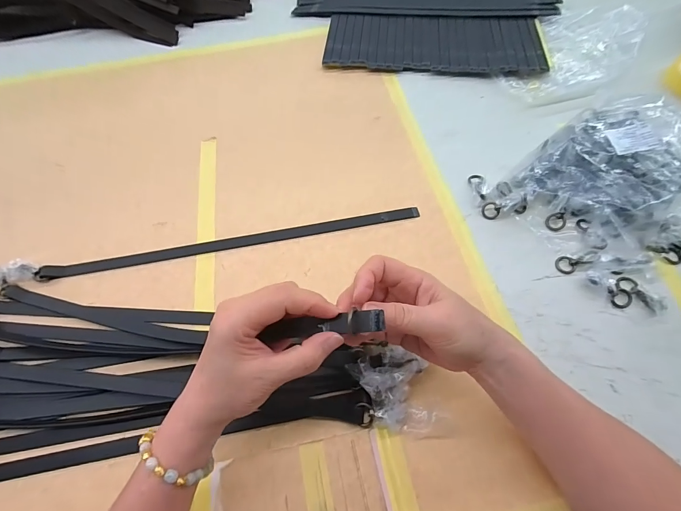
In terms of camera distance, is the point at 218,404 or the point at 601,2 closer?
the point at 218,404

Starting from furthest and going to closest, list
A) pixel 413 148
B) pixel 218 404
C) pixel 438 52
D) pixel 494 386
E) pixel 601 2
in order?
pixel 601 2 → pixel 438 52 → pixel 413 148 → pixel 494 386 → pixel 218 404

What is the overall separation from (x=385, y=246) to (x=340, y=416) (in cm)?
20.9

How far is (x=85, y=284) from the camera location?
1.409 ft

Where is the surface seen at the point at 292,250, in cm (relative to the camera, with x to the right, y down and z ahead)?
(-6.2, -0.7, 44.0)

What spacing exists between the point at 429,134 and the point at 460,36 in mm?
244

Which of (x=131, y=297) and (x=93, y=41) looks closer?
(x=131, y=297)

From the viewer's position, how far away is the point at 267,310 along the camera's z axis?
23.4 centimetres

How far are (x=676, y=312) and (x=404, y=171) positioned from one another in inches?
14.01

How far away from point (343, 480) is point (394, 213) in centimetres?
31.2

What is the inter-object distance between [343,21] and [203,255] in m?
0.533

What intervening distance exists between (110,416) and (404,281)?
343mm

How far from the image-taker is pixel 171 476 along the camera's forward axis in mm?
238

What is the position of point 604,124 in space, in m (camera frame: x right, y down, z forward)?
(0.355, -0.175, 0.457)

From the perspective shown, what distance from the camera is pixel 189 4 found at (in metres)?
0.661

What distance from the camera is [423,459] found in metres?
0.327

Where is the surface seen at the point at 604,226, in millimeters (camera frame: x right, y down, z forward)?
(326, -36, 421)

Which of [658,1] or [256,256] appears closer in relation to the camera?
[256,256]

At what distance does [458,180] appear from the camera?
48.1 cm

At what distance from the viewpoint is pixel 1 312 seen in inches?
16.08

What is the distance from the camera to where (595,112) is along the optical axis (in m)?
0.508

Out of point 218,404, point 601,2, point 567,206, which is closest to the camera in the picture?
point 218,404

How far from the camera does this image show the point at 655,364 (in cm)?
35.5
